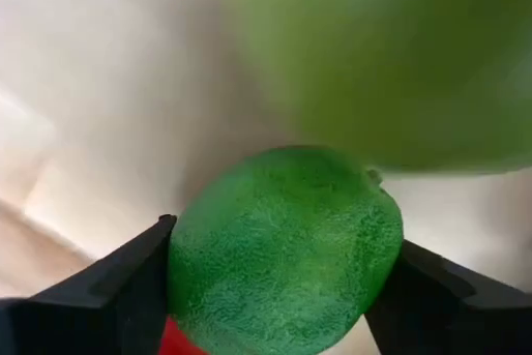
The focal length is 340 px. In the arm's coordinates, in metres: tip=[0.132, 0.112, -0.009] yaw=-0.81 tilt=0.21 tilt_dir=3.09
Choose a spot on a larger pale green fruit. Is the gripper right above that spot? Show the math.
Larger pale green fruit: pixel (402, 66)
Where the gripper would land: (265, 228)
Error right in the image: about 0.033 m
Error up in the image: about 0.052 m
Image right, in the arm's axes = (cos(yaw), sin(yaw)) = (cos(-0.81), sin(-0.81)) = (0.689, -0.724)
Image up, in the arm's axes = (-sin(yaw), cos(yaw)) = (0.724, 0.689)
Move = error right * image right + error up * image up = 0.033 * (0.689, -0.724) + 0.052 * (0.724, 0.689) = (0.060, 0.012) m
Target = tip + move = (0.132, 0.112) + (0.060, 0.012) = (0.192, 0.124) m
Distance to move = sqrt(0.060^2 + 0.012^2) = 0.061 m
Lined up (within 0.02 m)? 0.061 >= 0.02, so no
